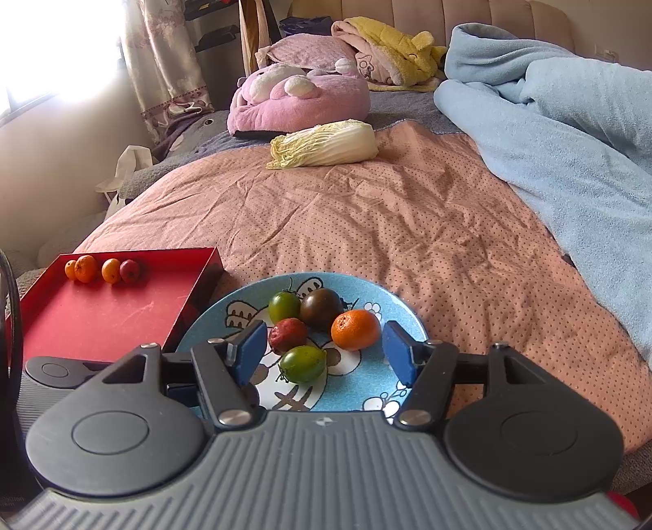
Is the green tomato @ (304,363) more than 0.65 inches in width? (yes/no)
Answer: yes
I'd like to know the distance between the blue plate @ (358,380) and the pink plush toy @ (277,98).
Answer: about 24.8 inches
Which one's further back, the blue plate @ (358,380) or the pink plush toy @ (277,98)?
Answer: the pink plush toy
